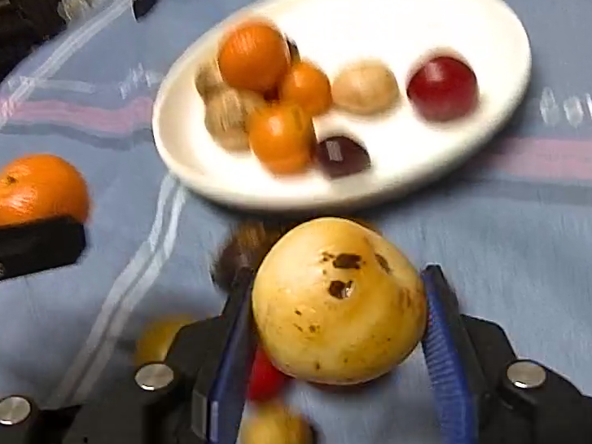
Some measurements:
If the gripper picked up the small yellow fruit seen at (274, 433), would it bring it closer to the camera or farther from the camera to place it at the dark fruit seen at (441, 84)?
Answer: farther
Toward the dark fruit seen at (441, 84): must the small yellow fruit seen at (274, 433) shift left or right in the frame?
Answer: right
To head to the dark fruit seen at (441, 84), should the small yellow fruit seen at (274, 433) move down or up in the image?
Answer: up
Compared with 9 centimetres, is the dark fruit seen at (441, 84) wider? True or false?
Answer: false
